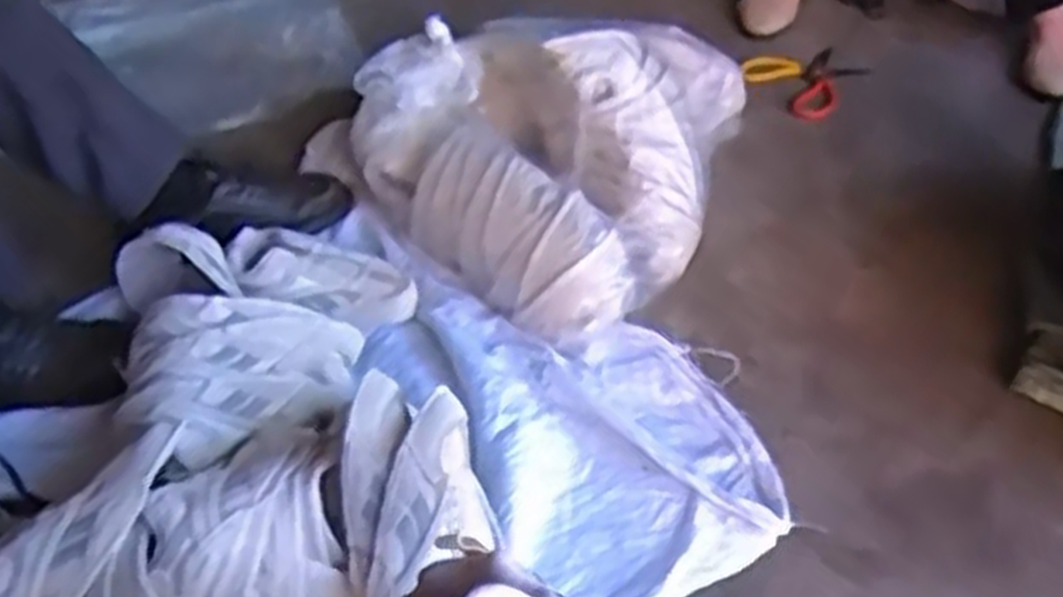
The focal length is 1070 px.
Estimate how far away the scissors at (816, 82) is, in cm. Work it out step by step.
Edges: (741, 72), (870, 72)
Real size across the view ≈ 18.3 cm
Size in pixels = 870 - 741 = 129 px
Depth = focal length * real size / size in pixels = 1070 * 18.3 / 129 = 151.8 cm
